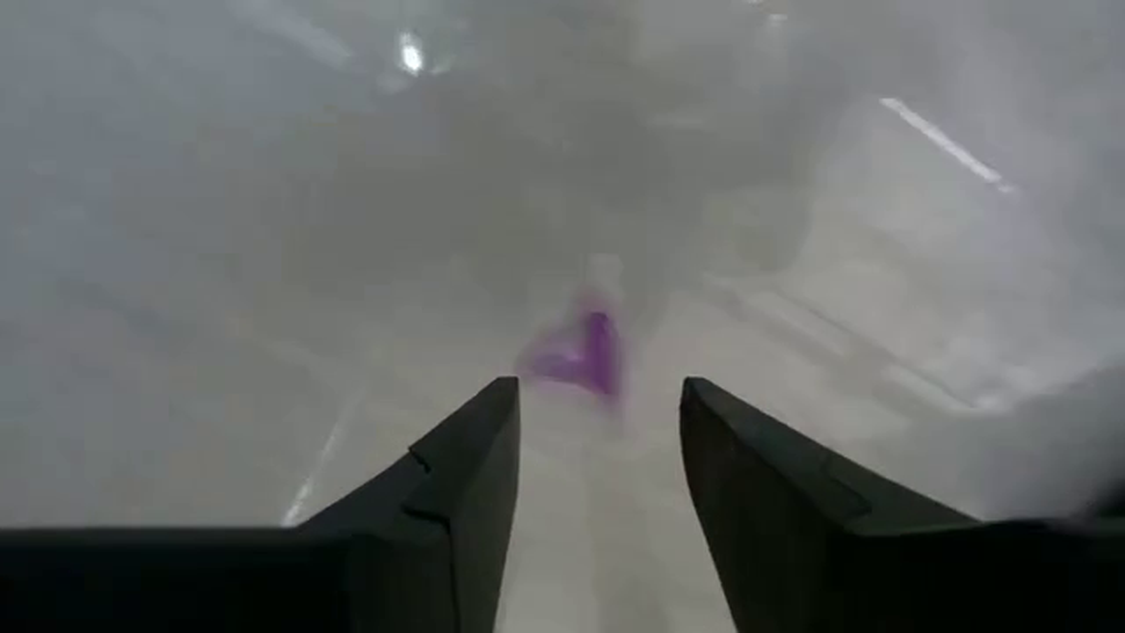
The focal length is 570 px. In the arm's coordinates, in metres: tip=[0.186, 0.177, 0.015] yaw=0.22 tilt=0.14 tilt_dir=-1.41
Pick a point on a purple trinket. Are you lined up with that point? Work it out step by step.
Purple trinket: pixel (580, 354)
Spot straight below the gripper: (607, 349)
Error right in the image ≈ -0.007 m
Error up in the image ≈ -0.002 m
Image right, in the arm's axes = (cos(yaw), sin(yaw)) = (cos(0.22), sin(0.22)) = (0.976, 0.218)
Image up, in the arm's axes = (-sin(yaw), cos(yaw)) = (-0.218, 0.976)
Move = error right × image right + error up × image up = -0.007 × (0.976, 0.218) + (-0.002) × (-0.218, 0.976) = (-0.006, -0.003) m
New position = tip + move = (0.186, 0.177) + (-0.006, -0.003) = (0.180, 0.174) m
Distance to move = √((-0.006)² + (-0.003)²) = 0.007 m
Lined up (within 0.02 m)? 0.007 < 0.02, so yes
